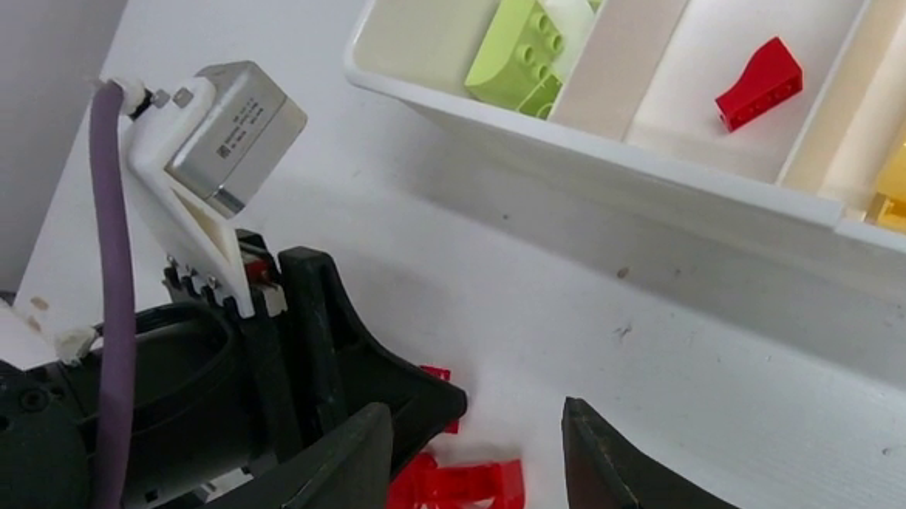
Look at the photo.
Question: Wiping the photo from its right edge toward its left edge, which gets reached sooner, the light green lego at (510, 76) or the red lego at (770, 79)?
Answer: the red lego

Question: Would nudging the red lego at (770, 79) a little to the right in the camera's view make the gap between the red lego at (770, 79) and the gripper smaller or larger?
Answer: larger

